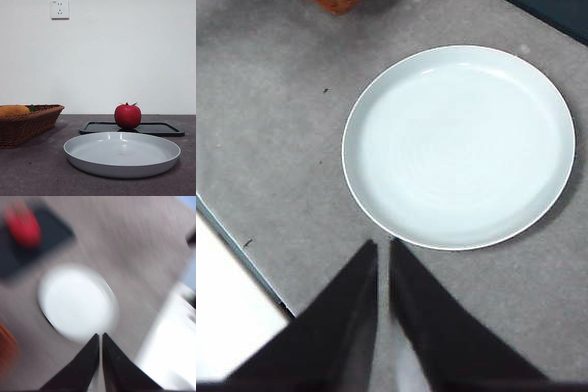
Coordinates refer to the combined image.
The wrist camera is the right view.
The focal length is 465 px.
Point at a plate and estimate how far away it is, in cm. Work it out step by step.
Position in the image: (458, 145)
Opposite edges: (342, 148), (575, 148)
Size in the image = 575 − 342 = 233 px
Physical size ≈ 18.7 cm
Depth = focal length × physical size ÷ size in the image = 465 × 18.7 ÷ 233 = 37.3 cm
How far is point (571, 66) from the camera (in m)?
0.405
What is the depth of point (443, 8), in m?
0.467
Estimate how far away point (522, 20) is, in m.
0.439
